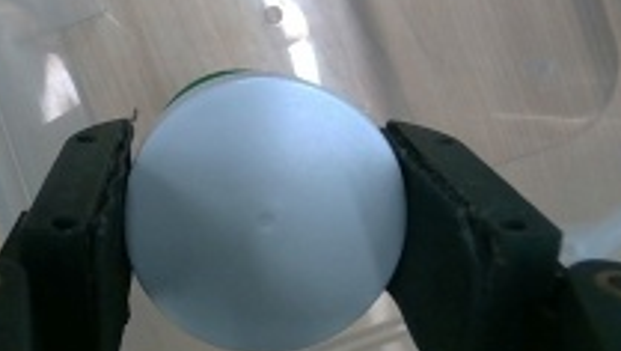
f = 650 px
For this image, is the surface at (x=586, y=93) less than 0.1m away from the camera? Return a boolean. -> false
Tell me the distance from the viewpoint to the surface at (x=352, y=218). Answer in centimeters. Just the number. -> 9.2
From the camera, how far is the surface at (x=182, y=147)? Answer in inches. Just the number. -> 3.4
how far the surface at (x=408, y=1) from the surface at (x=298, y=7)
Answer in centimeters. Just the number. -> 3.7
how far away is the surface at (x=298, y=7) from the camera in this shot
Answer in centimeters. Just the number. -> 21.1
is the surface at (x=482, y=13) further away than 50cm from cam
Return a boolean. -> false
